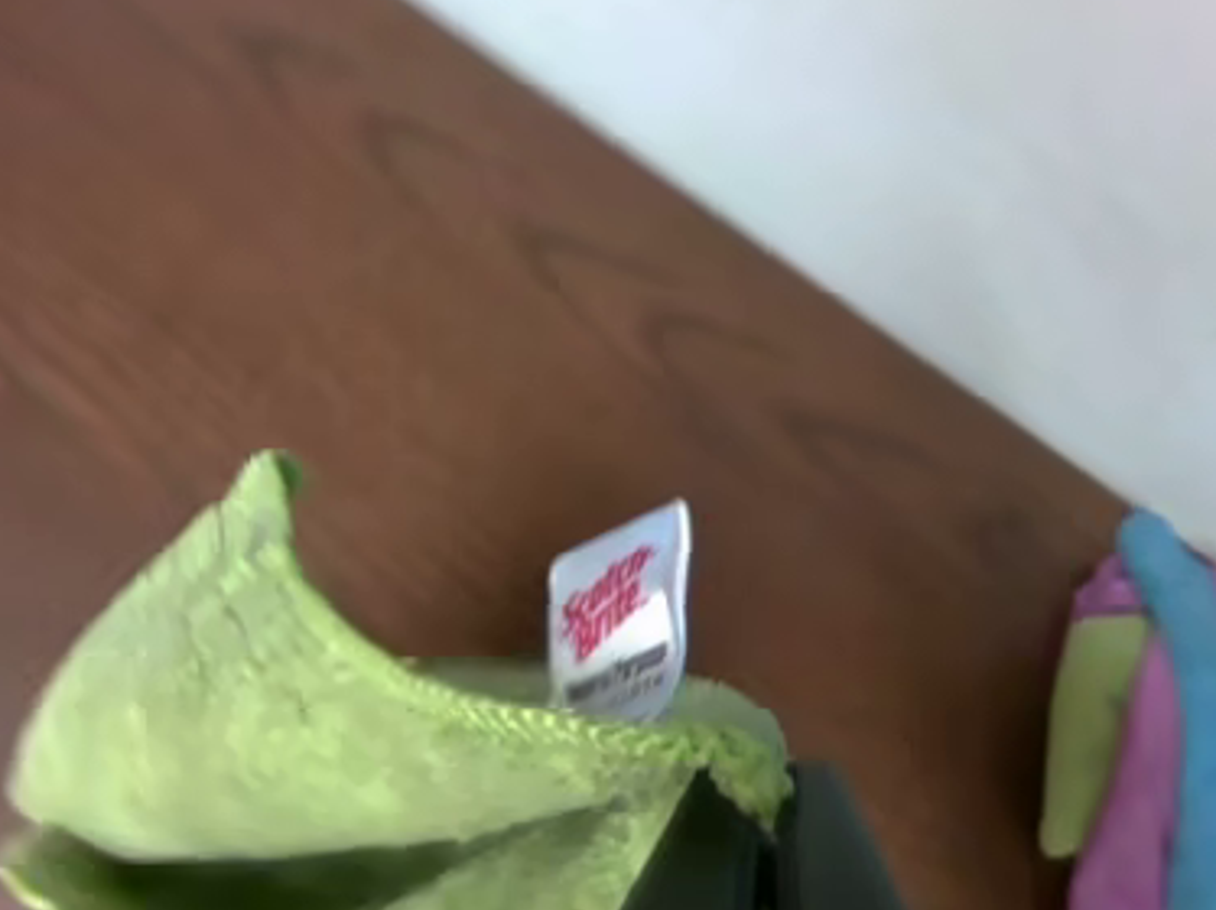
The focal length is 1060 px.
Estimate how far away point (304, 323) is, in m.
0.566
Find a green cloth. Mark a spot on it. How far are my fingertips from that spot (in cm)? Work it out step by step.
Where the fingertips would meet: at (758, 844), depth ≈ 9.5 cm
Green cloth: at (1107, 638), depth ≈ 61.2 cm
Forward = object depth − fingertip depth = 61.2 − 9.5 = 51.7 cm
Right of the fingertips ≈ 20.1 cm
Down from the fingertips ≈ 7.1 cm
Total distance = √(forward² + right² + down²) = √(51.7² + 20.1² + 7.1²) = 55.9 cm
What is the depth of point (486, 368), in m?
0.595
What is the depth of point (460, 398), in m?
0.582
